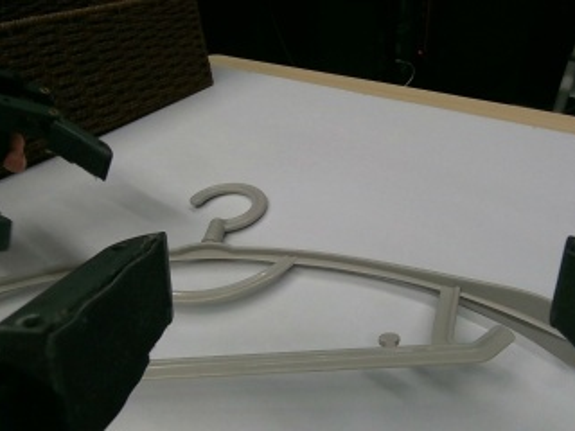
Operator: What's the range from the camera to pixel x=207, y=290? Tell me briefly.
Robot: Close to 9.9 inches.
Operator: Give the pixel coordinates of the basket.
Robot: x=76, y=45
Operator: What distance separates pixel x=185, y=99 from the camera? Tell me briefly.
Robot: Its depth is about 20.8 inches.
